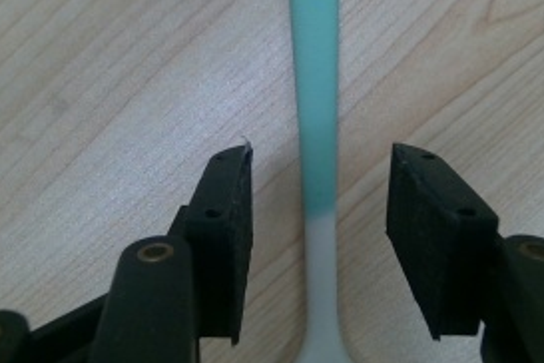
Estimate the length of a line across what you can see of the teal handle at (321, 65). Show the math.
Real size ~ 1.3 cm
Edge pixels: (295, 65), (337, 65)
Apparent size = 337 - 295 = 42 px
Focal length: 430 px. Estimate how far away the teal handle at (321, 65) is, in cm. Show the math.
Distance = focal length * real size / apparent size = 430 * 1.3 / 42 = 13.3 cm
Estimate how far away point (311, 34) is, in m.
0.13
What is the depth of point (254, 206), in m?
0.13
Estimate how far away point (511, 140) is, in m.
0.13
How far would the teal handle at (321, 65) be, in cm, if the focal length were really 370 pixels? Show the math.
Distance = focal length * real size / apparent size = 370 * 1.3 / 42 = 11.5 cm
